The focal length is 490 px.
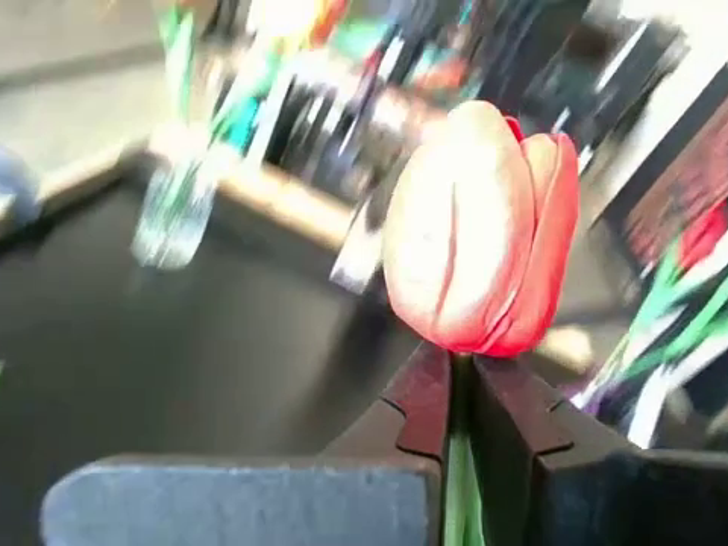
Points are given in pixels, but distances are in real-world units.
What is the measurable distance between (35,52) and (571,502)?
11.070 feet

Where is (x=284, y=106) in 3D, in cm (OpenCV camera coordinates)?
(-26.9, -57.2, 173.1)

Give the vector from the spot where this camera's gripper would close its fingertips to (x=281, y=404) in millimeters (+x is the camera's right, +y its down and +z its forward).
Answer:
(-98, 104, 364)

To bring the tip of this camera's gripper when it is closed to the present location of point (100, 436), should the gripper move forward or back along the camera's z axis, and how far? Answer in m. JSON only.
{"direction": "forward", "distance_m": 0.277}

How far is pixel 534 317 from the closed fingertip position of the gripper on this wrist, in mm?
25

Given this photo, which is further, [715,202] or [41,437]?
[715,202]

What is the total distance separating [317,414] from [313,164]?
2148mm

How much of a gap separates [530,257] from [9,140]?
8.172ft

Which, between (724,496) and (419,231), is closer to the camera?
(724,496)

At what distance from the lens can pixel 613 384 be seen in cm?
54.5

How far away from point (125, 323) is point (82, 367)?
0.060 meters

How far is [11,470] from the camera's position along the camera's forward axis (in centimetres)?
34.5

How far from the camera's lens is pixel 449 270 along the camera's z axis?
0.090 metres

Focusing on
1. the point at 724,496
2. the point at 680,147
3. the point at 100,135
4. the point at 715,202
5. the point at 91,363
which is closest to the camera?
the point at 724,496

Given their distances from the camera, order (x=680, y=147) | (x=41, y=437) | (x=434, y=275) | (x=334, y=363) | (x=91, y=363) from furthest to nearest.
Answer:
(x=680, y=147)
(x=334, y=363)
(x=91, y=363)
(x=41, y=437)
(x=434, y=275)

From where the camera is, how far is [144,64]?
3183 mm

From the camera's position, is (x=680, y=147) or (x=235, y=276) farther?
(x=680, y=147)

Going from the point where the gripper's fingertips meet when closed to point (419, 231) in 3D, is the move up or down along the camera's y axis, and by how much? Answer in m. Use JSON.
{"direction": "up", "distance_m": 0.028}

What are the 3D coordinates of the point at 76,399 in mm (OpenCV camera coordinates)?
(-220, 98, 399)

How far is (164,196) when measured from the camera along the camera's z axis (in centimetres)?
52.6

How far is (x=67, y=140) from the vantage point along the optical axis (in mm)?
2235

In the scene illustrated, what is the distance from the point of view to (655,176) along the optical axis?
356.0cm

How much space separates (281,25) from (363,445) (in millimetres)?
381

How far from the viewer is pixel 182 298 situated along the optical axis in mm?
528

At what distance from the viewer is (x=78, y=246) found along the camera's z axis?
525 mm

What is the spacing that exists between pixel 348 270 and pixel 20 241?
1.128ft

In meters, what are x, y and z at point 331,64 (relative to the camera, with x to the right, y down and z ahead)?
(-0.101, -0.675, 1.611)
